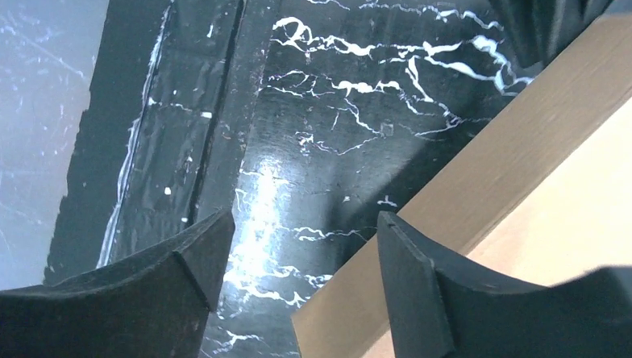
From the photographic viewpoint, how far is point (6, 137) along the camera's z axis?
1.067 feet

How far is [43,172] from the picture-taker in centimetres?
32.2

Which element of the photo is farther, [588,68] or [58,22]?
[58,22]

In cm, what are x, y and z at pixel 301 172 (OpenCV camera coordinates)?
(-1.2, -0.5, 30.6)

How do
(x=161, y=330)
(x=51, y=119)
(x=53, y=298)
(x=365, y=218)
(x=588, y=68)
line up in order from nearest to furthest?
(x=53, y=298)
(x=161, y=330)
(x=588, y=68)
(x=365, y=218)
(x=51, y=119)

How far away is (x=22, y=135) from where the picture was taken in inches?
12.76

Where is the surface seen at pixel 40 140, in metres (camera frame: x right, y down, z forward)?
(-0.254, -0.035, 0.323)

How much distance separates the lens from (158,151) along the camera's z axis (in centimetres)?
31.8

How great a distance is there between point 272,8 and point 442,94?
6.65 inches

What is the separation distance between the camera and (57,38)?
325mm

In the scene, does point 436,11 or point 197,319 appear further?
point 436,11

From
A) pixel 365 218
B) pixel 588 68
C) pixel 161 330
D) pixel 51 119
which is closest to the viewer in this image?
pixel 161 330

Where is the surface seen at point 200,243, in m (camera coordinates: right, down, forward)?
(-0.036, 0.020, 0.110)

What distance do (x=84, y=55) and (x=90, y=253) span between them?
182 millimetres

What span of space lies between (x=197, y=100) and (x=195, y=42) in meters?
0.054

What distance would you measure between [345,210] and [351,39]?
0.149m

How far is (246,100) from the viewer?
0.314 metres

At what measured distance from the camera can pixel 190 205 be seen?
316 mm

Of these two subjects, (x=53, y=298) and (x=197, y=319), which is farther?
(x=197, y=319)

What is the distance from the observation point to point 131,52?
1.048ft

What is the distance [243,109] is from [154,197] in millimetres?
114

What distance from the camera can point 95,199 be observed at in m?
0.317

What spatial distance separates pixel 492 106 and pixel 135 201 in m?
0.326
